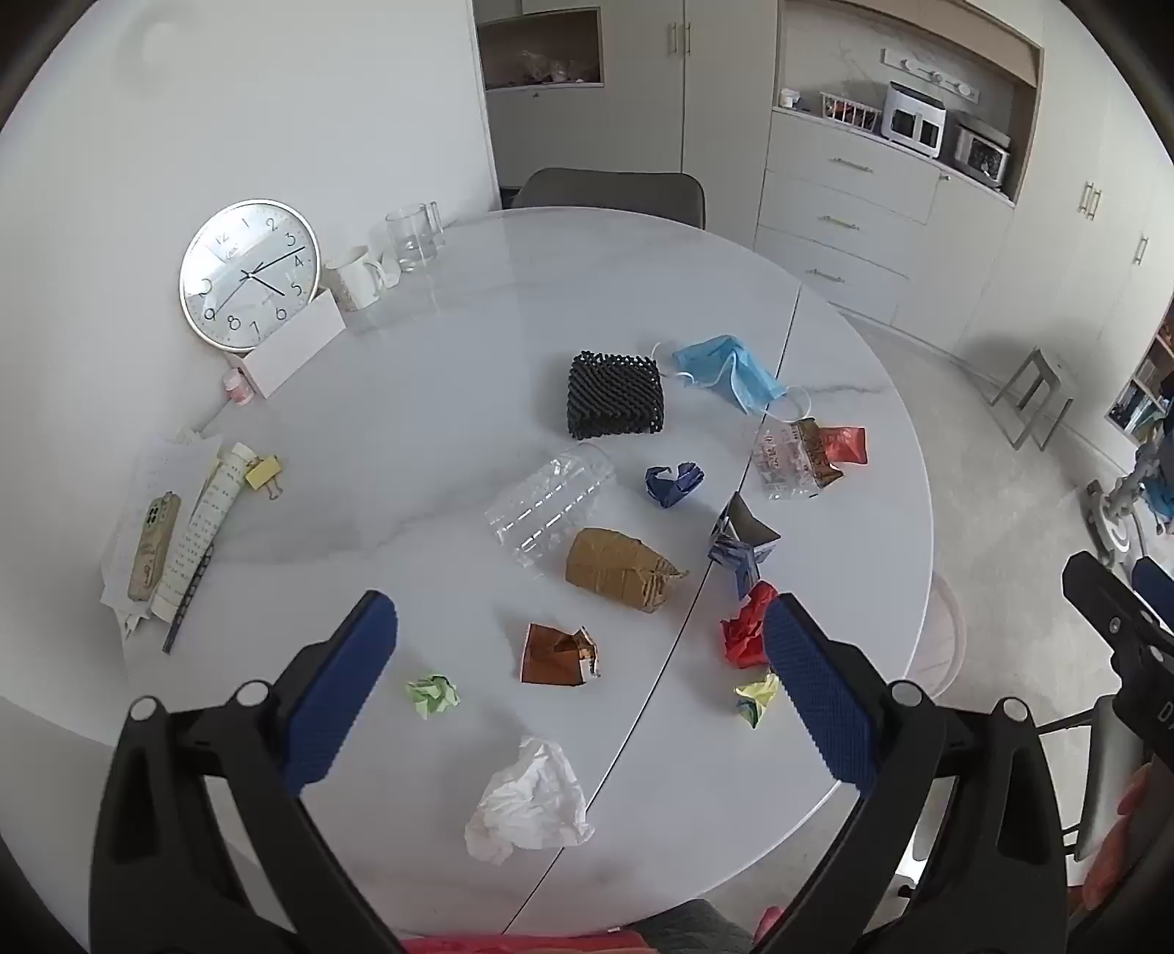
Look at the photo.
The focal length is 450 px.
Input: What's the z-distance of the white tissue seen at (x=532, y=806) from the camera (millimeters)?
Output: Its depth is about 277 millimeters.
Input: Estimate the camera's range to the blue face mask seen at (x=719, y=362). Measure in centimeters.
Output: Roughly 51.2 centimeters from the viewpoint.
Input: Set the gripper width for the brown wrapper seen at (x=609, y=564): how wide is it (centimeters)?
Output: Around 5.5 centimeters, I'd say.
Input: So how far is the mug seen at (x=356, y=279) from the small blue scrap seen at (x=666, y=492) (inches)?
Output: The distance is about 25.3 inches.
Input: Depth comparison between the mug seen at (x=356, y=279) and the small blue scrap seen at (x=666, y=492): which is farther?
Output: The mug is the farther one.
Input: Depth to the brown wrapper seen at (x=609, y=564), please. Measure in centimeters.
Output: Roughly 36.4 centimeters.
